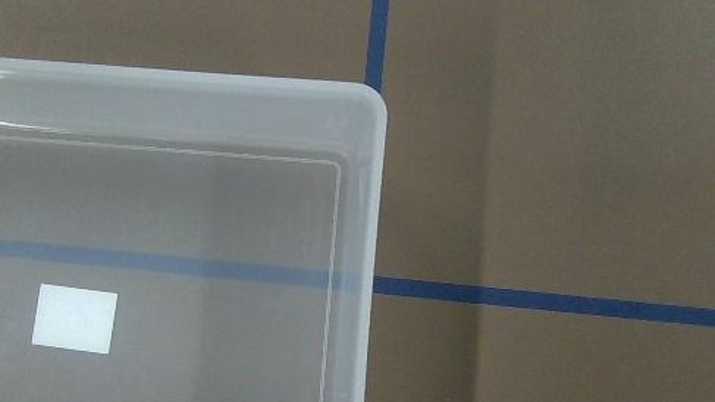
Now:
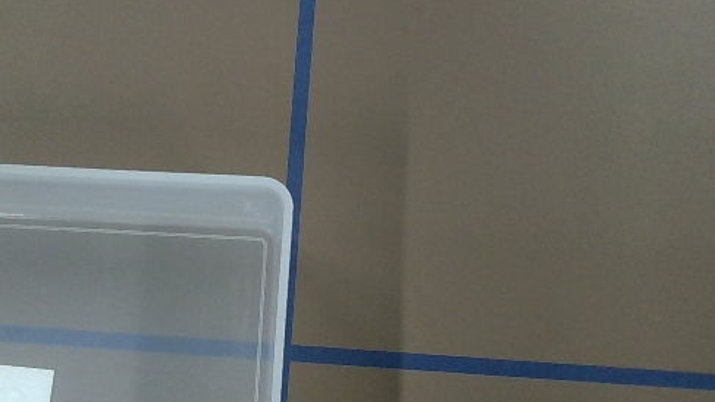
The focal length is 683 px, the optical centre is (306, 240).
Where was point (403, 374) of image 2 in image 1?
[481, 309]
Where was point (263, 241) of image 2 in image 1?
[337, 165]
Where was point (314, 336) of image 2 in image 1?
[387, 267]
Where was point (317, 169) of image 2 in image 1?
[396, 90]
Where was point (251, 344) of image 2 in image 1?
[322, 272]
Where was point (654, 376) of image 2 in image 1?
out of view
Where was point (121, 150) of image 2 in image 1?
[188, 65]
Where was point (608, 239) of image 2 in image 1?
[707, 173]
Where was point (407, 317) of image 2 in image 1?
[488, 250]
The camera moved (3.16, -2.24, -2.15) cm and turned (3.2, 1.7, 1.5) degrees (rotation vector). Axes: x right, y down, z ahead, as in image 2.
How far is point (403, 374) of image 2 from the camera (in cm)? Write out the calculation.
In image 1: (481, 309)
Lens distortion: small
Without the rotation = (481, 309) rotated by (-3.2, -1.7, -1.5) degrees = (463, 343)
Parallax in x = 463 - 403 = 60 px
Pixels from centre = 463 - 306 = 157 px
Depth = (focal length · move right - pixels from centre · move ahead) / parallax = (683 · 3.16 - 157 · (-2.15)) / 60 = (2158.28 - (-337.55)) / 60 = 2495.83 / 60 = 41.6 cm
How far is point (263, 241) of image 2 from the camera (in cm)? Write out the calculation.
In image 1: (337, 165)
Lens distortion: small
Without the rotation = (337, 165) rotated by (-3.2, -1.7, -1.5) degrees = (315, 203)
Parallax in x = 315 - 263 = 52 px
Pixels from centre = 315 - 306 = 9 px
Depth = (focal length · move right - pixels from centre · move ahead) / parallax = (683 · 3.16 - 9 · (-2.15)) / 52 = (2158.28 - (-19.35)) / 52 = 2177.63 / 52 = 41.9 cm
